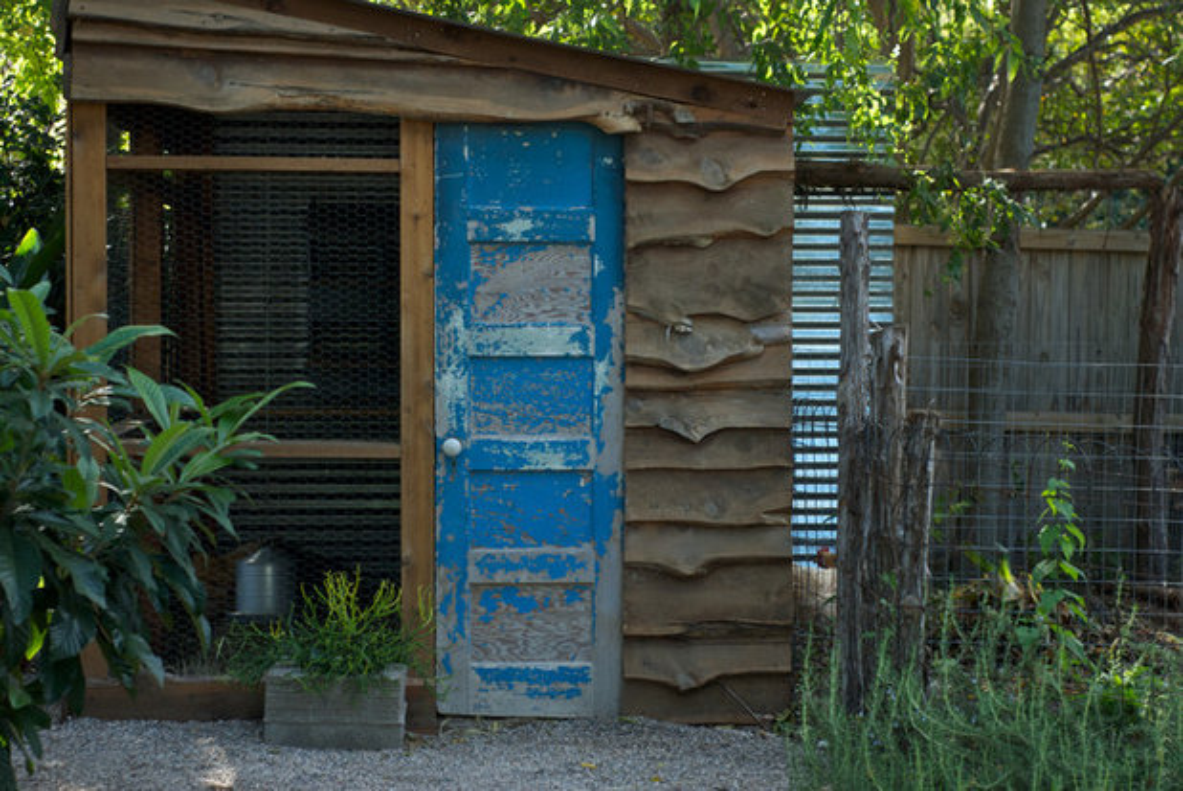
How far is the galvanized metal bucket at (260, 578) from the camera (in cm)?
526.2
